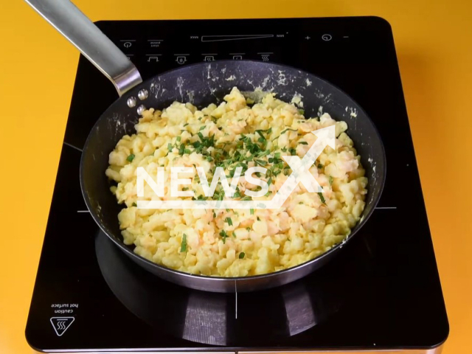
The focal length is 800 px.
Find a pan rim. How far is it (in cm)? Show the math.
Pixel: (252, 276)
Endpoints: (82, 192), (385, 177)
Size in pixels = sqrt((385 - 82)**2 + (192 - 177)**2) = 303 px
True size ~ 22.5 cm
Distance = focal length * true size / size in pixels = 800 * 22.5 / 303 = 59.4 cm
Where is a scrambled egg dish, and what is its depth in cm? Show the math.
Pixel: (234, 150)
Endpoints: (106, 174), (365, 189)
Size in pixels = sqrt((365 - 106)**2 + (189 - 174)**2) = 259 px
True size ~ 21.9 cm
Distance = focal length * true size / size in pixels = 800 * 21.9 / 259 = 67.6 cm
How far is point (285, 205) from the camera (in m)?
0.665
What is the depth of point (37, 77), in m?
0.807
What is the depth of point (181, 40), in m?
0.808
